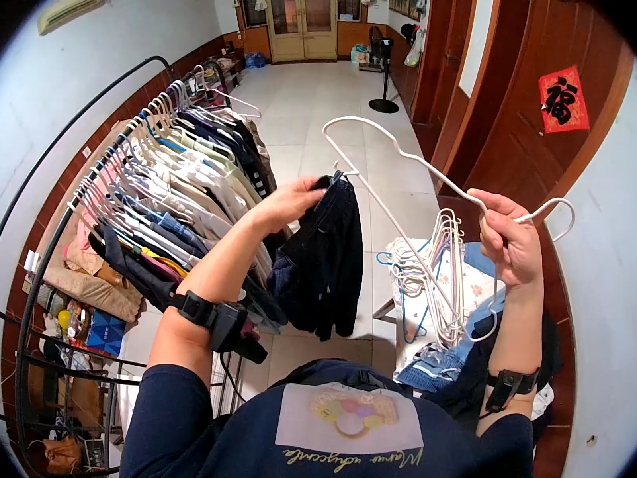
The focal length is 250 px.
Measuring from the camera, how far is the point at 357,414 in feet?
0.688

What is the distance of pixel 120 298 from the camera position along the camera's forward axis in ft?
4.543

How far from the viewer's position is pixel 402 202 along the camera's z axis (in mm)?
1988

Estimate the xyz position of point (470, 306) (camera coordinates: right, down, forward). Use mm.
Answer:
(521, 223, 700)

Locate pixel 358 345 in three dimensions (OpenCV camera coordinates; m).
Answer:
(0.242, 0.640, 1.362)

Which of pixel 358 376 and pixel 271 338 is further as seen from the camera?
pixel 271 338

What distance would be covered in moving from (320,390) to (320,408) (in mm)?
38

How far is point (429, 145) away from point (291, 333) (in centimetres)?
202.0

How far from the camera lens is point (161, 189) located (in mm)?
466

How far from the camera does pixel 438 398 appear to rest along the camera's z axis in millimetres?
491

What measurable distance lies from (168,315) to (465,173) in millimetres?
2214

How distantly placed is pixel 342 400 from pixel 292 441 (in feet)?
0.269

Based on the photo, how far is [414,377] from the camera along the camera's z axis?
1.769 ft

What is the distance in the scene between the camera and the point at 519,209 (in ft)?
0.709

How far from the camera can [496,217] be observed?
0.732 feet

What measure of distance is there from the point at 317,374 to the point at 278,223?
0.264m

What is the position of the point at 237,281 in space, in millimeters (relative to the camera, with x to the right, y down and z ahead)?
(-115, 59, 331)

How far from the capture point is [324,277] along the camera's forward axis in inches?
17.91

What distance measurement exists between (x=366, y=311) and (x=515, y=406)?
1.282 m
